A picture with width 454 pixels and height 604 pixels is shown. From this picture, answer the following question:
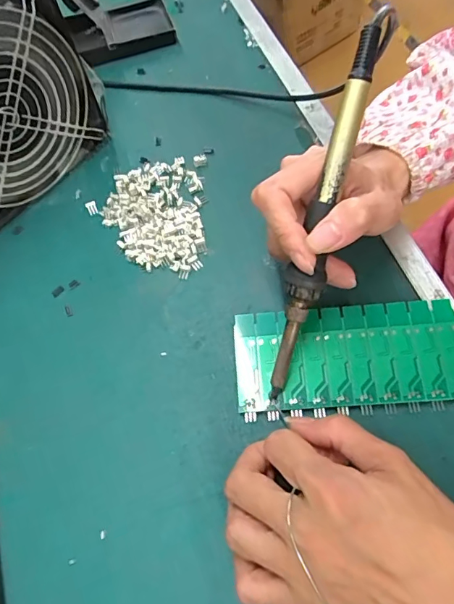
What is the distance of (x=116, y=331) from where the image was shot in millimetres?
321

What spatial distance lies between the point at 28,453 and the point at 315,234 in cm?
21.5

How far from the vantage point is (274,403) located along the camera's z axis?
0.904 ft

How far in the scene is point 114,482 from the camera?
273 mm

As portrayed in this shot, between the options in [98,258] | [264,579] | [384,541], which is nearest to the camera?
[384,541]

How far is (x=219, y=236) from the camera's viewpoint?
35.1 centimetres

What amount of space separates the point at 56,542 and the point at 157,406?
0.301 feet

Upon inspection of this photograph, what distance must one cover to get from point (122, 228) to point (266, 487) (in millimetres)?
223

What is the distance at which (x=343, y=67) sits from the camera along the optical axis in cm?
172.2

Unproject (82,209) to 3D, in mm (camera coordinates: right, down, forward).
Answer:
(-117, -75, 372)

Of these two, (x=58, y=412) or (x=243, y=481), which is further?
(x=58, y=412)

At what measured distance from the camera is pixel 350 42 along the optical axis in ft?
5.529

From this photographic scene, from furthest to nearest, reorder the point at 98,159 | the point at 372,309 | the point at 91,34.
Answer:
the point at 91,34, the point at 98,159, the point at 372,309

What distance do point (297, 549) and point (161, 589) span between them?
9.0 centimetres

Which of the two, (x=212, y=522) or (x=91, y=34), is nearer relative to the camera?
(x=212, y=522)

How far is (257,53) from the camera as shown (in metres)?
0.454

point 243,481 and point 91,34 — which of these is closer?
point 243,481

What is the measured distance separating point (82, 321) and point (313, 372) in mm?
164

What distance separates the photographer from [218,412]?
0.286 meters

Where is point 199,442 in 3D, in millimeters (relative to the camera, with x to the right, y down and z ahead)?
(-17, 86, 280)

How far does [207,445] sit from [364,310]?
0.429 feet

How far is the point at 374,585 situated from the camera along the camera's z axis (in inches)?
7.67

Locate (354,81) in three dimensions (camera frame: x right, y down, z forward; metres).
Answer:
(0.063, -0.110, 0.225)
